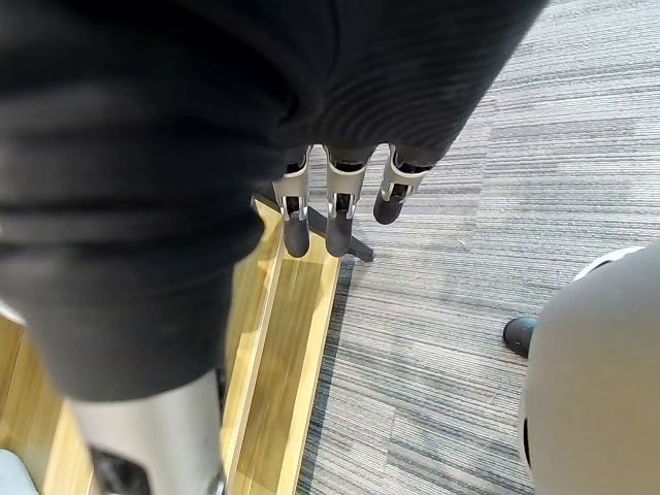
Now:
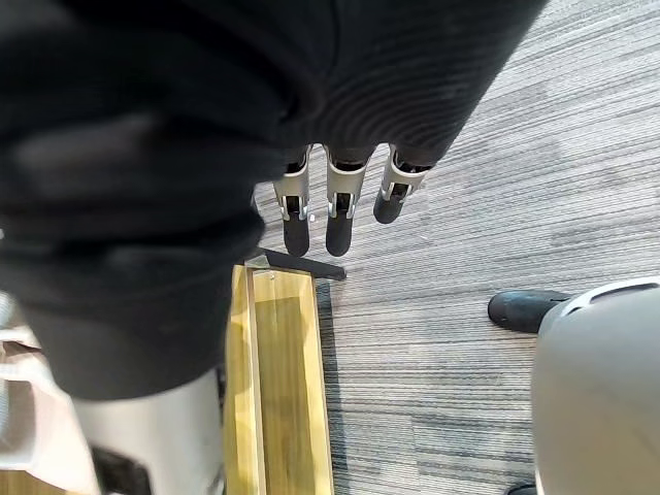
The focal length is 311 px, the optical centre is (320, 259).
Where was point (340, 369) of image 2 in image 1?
[341, 345]
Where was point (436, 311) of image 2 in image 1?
[451, 318]
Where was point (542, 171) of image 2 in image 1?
[605, 209]
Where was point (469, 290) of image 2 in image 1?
[492, 306]
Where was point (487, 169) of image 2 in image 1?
[549, 191]
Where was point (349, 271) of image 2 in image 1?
[377, 255]
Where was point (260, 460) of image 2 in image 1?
[249, 398]
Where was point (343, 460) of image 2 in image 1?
[319, 428]
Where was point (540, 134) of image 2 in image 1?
[615, 171]
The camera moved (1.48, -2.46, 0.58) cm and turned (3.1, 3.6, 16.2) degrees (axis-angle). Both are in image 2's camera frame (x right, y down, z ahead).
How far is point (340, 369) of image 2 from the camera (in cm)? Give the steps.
In image 1: (341, 345)
Lens distortion: small
Corrected for the turn = (341, 345) rotated by (-3.1, -3.6, -16.2) degrees = (348, 356)
Disparity in y = 356 − 369 = -13 px
Pixels from centre = 356 − 259 = 97 px
Depth = (focal length × move down − pixels from centre × move ahead) / disparity = (311 × (-2.46) − 97 × 0.58) / (-13) = (-765.06 − 56.26) / (-13) = -821.32 / (-13) = 63.2 cm
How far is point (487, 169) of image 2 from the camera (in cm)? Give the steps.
In image 1: (549, 191)
Lens distortion: small
Corrected for the turn = (549, 191) rotated by (-3.1, -3.6, -16.2) degrees = (494, 156)
Disparity in y = 156 − 169 = -13 px
Pixels from centre = 156 − 259 = -103 px
Depth = (focal length × move down − pixels from centre × move ahead) / disparity = (311 × (-2.46) − (-103) × 0.58) / (-13) = (-765.06 − (-59.74)) / (-13) = -705.32 / (-13) = 54.3 cm
